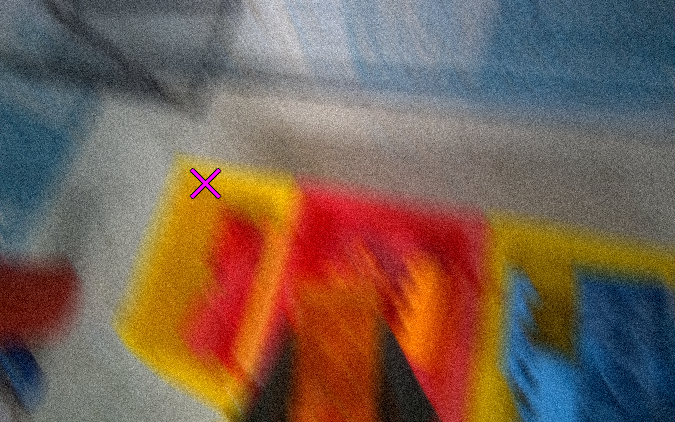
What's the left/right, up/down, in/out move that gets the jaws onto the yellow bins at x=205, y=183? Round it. 0.12 m left, 0.01 m up and 0.14 m forward
